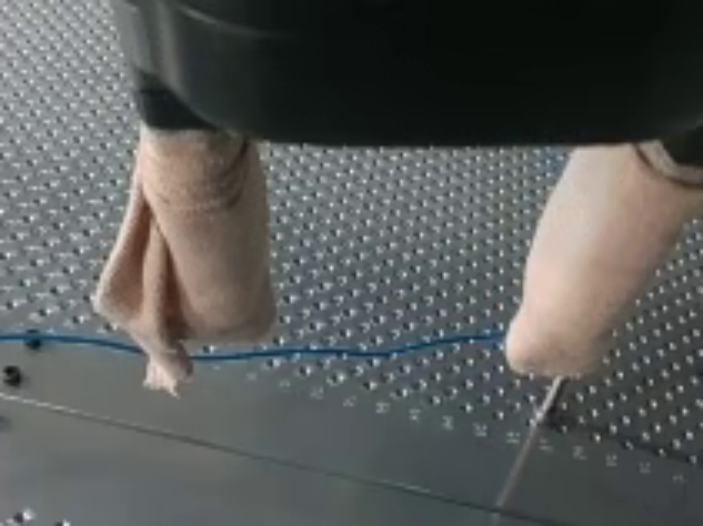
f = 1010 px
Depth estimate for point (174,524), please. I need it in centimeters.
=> Approximately 51.3 cm.
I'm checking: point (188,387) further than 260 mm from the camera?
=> Yes.
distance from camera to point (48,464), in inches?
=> Approximately 20.7 in.
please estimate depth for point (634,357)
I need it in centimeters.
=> Approximately 67.8 cm.
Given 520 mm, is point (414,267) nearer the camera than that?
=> No.
